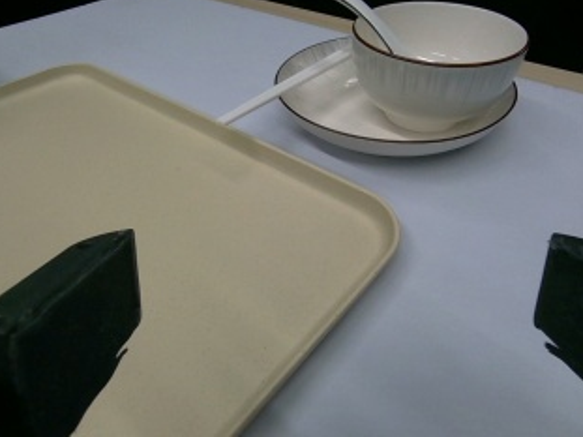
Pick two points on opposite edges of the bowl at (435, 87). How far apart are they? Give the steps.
Actual span ≈ 10.0 cm
Edge pixels: (355, 66), (518, 66)
Span in pixels = 518 - 355 = 163 px
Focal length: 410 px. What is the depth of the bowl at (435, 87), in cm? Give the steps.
Distance from the camera = focal length · actual span / span in pixels = 410 · 10.0 / 163 = 25.2 cm
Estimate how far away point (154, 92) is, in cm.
34.5
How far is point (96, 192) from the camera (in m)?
0.270
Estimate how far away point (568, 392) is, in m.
0.167
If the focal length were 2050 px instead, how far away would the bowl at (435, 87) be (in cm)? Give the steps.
Distance from the camera = focal length · actual span / span in pixels = 2050 · 10.0 / 163 = 125.8 cm
